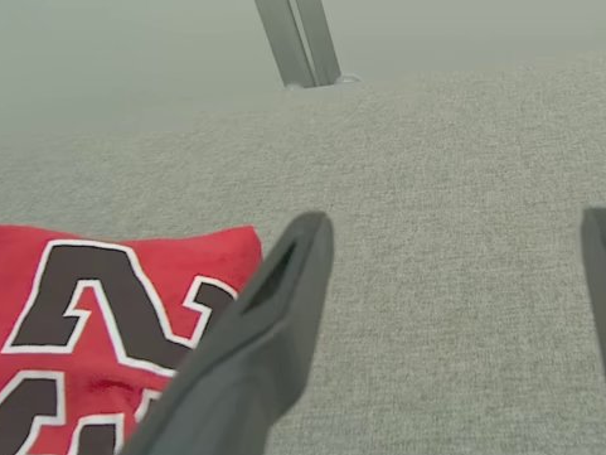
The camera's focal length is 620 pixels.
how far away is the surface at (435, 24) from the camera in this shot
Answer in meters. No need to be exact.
0.72 m
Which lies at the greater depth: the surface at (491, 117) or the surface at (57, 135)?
The surface at (57, 135)
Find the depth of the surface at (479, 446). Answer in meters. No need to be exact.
0.19 m
